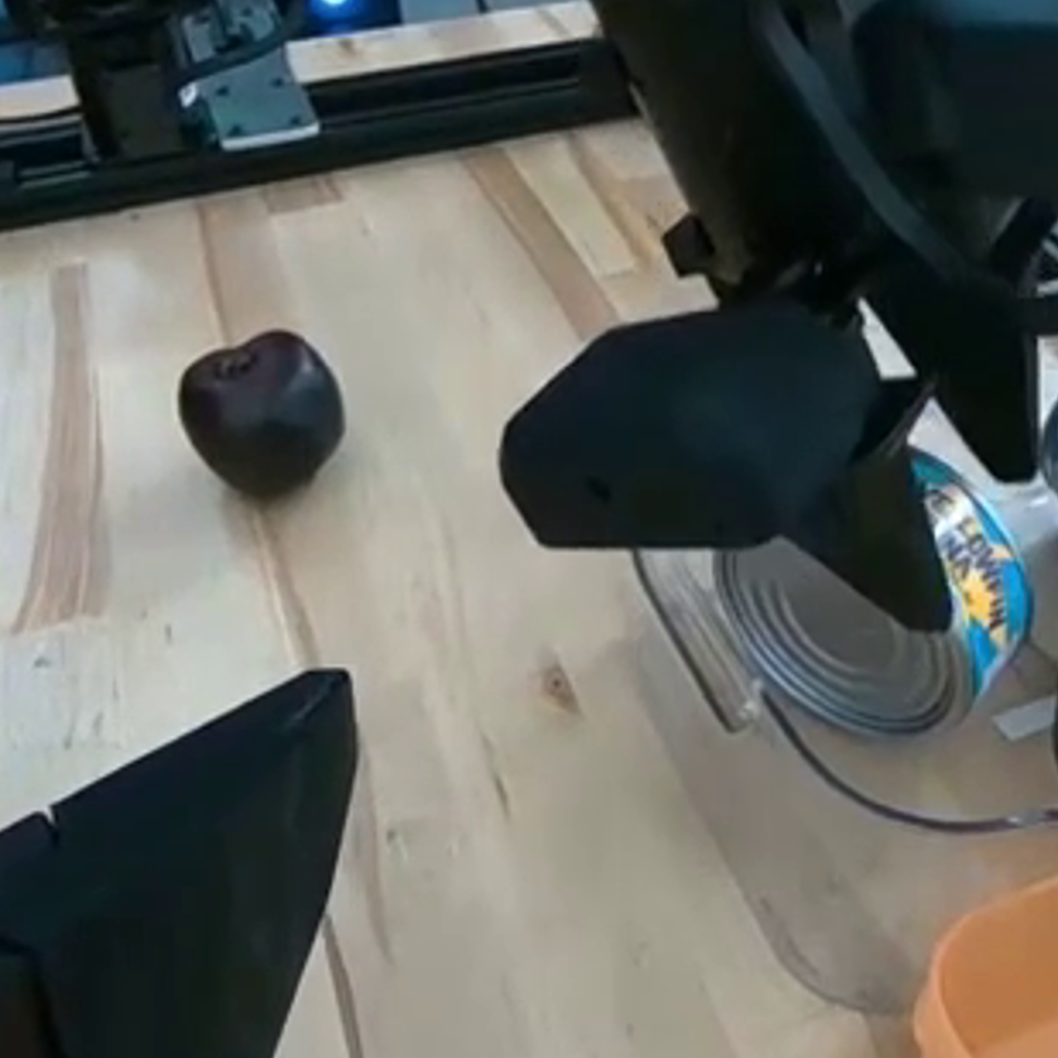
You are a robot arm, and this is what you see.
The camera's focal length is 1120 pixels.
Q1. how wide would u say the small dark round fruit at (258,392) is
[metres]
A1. I'd say 0.053 m.

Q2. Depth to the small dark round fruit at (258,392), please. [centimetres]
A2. Around 38.2 cm.

